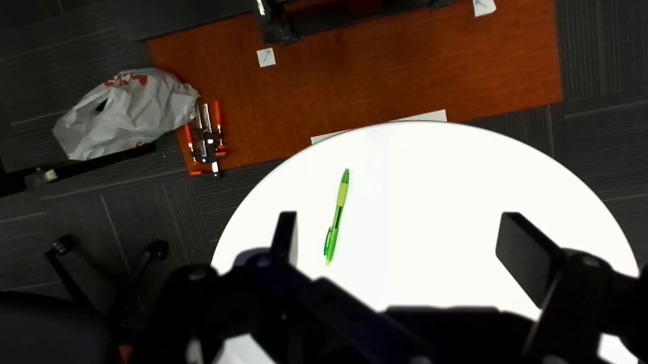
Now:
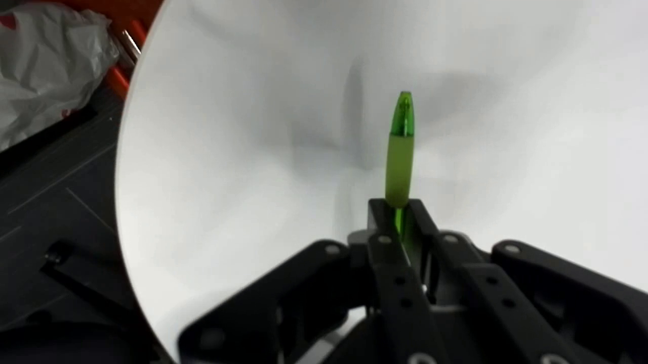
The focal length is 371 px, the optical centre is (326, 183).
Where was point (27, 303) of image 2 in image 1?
[8, 279]
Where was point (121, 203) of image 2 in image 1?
[234, 221]
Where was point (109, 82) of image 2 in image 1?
[175, 132]
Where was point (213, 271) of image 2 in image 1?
hidden
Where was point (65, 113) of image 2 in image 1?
[138, 143]
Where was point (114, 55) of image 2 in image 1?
[191, 117]
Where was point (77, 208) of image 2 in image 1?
[100, 213]
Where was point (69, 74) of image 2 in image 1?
[160, 122]
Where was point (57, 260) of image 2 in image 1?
[61, 250]
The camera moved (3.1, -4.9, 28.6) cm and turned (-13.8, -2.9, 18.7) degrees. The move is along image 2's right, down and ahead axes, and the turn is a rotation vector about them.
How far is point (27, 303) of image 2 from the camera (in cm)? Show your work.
Same point in image 1: (8, 279)
Lens distortion: small
With the camera's turn undone = (8, 279) rotated by (13.8, 2.9, -18.7) degrees = (85, 271)
Parallax in x = 85 - 27 = 58 px
Pixels from centre = 85 - 326 = -241 px
Depth = (focal length * move right - pixels from centre * move ahead) / parallax = (371 * 3.1 - (-241) * 28.6) / 58 = (1150.1 - (-6892.6)) / 58 = 8042.7 / 58 = 138.7 cm
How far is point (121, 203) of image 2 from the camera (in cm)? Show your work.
Same point in image 1: (234, 221)
Lens distortion: small
With the camera's turn undone = (234, 221) rotated by (13.8, 2.9, -18.7) degrees = (256, 157)
Parallax in x = 256 - 121 = 135 px
Pixels from centre = 256 - 326 = -70 px
Depth = (focal length * move right - pixels from centre * move ahead) / parallax = (371 * 3.1 - (-70) * 28.6) / 135 = (1150.1 - (-2002)) / 135 = 3152.1 / 135 = 23.3 cm
